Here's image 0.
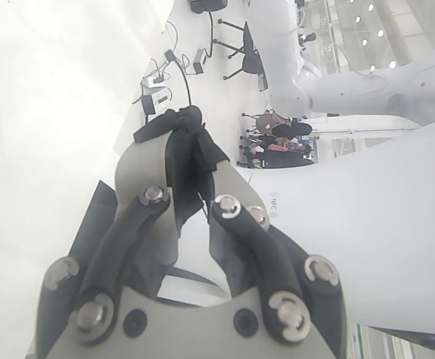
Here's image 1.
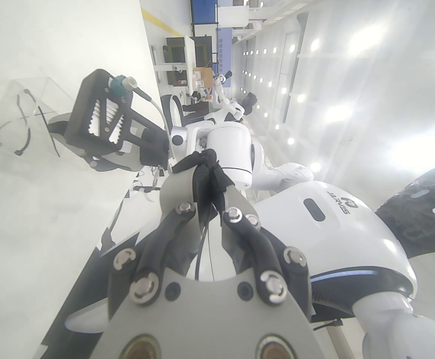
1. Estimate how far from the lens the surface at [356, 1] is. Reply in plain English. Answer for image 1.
The depth is 320.9 cm.
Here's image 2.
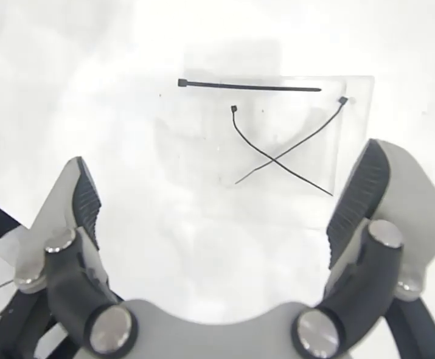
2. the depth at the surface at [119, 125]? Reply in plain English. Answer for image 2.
Approximately 21.8 cm.
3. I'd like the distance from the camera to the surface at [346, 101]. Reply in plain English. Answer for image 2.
Roughly 17.7 cm from the viewpoint.
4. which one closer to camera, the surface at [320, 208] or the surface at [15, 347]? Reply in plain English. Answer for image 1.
I'd say the surface at [15, 347].
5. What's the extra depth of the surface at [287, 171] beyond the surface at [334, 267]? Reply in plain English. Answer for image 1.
26.8 cm farther.
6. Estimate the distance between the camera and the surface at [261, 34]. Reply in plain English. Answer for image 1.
Its depth is about 576.1 cm.
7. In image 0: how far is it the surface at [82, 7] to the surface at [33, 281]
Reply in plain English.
I'd say 37.7 cm.
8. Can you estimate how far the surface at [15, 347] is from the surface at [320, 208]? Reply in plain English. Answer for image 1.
Around 54.0 cm.
